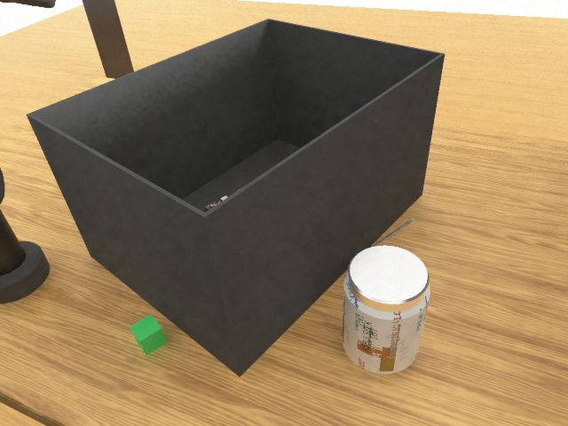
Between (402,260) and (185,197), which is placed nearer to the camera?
(402,260)

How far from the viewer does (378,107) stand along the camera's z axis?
49.1cm

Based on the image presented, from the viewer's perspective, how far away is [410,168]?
0.63 meters

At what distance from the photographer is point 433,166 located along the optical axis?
2.515ft

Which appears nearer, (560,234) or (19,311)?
(19,311)

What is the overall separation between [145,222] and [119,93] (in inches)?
9.03

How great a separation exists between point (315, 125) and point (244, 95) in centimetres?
13.0

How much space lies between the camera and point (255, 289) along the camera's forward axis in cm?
44.0

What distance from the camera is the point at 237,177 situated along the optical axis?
0.77m

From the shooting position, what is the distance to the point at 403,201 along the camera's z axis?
65.7 centimetres

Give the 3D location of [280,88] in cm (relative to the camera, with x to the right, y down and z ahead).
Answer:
(-0.7, -21.6, 79.0)

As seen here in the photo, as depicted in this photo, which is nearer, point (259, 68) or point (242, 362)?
point (242, 362)

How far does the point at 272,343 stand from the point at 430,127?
14.18 inches

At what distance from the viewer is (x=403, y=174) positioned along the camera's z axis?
61.7 cm

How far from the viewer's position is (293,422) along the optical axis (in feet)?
1.45

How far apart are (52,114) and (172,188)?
219 mm

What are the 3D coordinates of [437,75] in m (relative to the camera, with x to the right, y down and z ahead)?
(0.196, -0.174, 0.580)
